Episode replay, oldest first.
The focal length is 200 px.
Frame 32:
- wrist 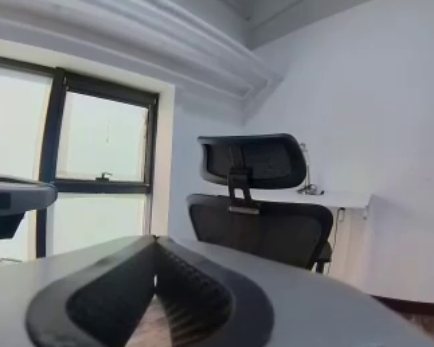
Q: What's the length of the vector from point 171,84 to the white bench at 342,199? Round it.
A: Somewhere around 62 inches.
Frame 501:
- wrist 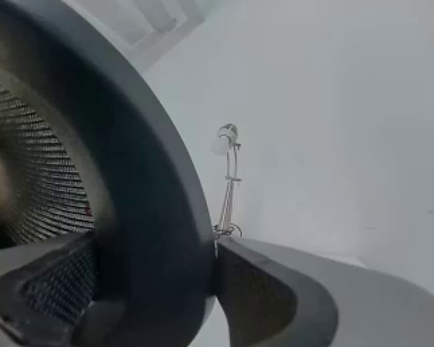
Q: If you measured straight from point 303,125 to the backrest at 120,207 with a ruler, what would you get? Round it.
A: That's roughly 34 inches.
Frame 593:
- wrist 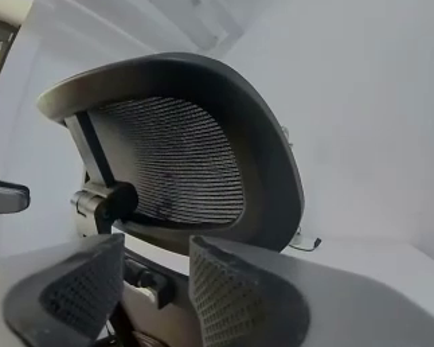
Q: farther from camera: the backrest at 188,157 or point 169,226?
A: Farther: point 169,226
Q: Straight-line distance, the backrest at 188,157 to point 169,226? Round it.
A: About 3 inches.
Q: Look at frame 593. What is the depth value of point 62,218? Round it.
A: About 28 inches.
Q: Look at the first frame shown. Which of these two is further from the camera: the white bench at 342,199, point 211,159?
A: The white bench at 342,199 is deeper.
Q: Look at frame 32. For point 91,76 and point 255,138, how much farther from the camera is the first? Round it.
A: Roughly 29 inches farther from the camera.
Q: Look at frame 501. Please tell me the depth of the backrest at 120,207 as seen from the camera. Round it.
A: Roughly 3 inches from the viewpoint.
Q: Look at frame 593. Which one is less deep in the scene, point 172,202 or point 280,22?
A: It's point 172,202.
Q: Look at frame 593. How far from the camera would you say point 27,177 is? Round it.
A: Roughly 23 inches.
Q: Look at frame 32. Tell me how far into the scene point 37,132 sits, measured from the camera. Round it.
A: Its depth is about 42 inches.
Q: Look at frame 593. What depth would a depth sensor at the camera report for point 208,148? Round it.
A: It's roughly 6 inches from the lens.
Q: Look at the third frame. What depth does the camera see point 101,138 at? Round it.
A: About 7 inches.
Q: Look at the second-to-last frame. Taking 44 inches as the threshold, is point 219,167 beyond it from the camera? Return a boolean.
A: false
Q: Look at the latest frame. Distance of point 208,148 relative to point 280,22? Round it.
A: Estimated: 49 inches.
